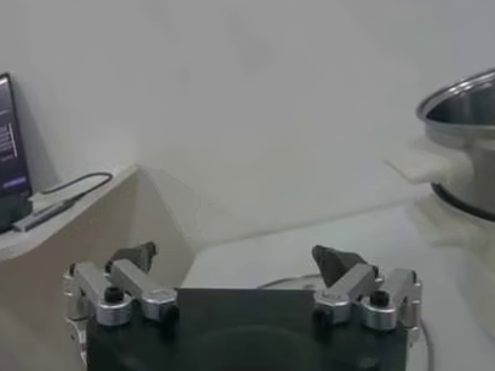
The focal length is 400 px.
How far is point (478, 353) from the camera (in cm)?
37.1
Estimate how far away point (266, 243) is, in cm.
72.1
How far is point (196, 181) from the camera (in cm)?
76.6
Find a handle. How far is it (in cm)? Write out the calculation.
Location: (429, 163)
Opposite edges: (386, 162), (468, 159)
Size in pixels = √((468 − 386)² + (162 − 159)²) = 82 px
Physical size ≈ 6.5 cm
Distance from the camera = focal length × physical size ÷ size in pixels = 400 × 6.5 ÷ 82 = 31.7 cm
